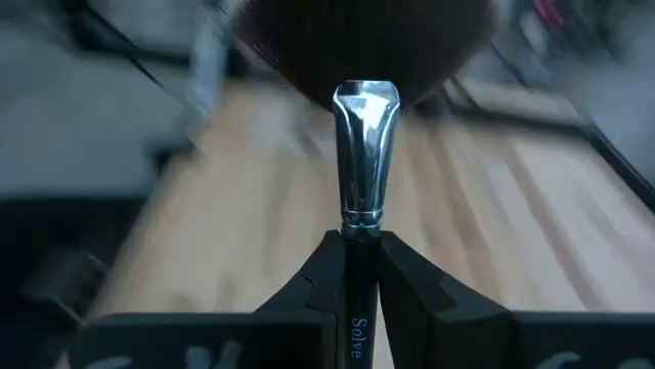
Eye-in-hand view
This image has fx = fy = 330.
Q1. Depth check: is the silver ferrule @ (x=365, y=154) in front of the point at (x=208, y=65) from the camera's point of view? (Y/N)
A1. Y

